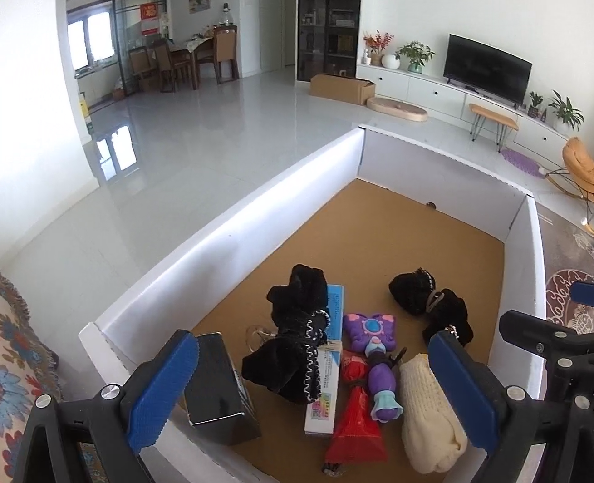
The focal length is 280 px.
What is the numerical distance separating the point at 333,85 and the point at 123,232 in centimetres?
238.4

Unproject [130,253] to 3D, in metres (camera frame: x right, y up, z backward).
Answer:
(-0.811, -0.048, -1.197)

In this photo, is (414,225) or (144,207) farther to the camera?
(144,207)

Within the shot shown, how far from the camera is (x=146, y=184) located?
1.627m

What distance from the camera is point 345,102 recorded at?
8.551ft

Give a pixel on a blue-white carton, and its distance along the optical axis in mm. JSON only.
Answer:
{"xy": [329, 370], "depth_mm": 176}

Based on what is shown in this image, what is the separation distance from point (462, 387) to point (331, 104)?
2886mm

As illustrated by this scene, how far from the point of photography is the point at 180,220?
1.358m

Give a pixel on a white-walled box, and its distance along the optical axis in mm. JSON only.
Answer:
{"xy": [236, 256], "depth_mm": 290}

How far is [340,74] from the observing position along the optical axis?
282.8 cm

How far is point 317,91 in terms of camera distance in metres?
2.705

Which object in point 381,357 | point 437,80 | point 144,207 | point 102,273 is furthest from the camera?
point 437,80

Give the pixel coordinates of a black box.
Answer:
(217, 392)

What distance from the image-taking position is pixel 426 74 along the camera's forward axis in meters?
2.338

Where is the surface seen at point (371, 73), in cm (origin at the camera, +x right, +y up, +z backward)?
(77.5, 181.5, -254.7)

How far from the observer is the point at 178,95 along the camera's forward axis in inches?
128.83

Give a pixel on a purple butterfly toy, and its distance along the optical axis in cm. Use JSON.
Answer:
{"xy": [371, 328], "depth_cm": 21.8}

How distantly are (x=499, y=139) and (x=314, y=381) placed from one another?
2.922m

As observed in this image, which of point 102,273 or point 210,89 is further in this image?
point 210,89

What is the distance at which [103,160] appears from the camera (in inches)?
78.18

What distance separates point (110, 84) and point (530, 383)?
18.566ft
